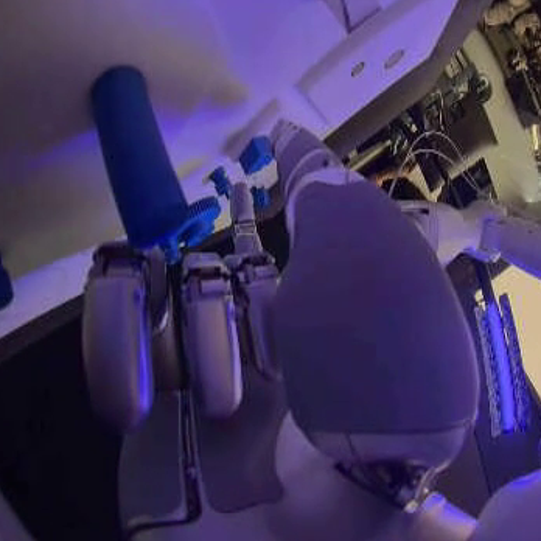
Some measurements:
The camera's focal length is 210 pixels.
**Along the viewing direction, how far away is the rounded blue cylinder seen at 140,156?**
40 millimeters

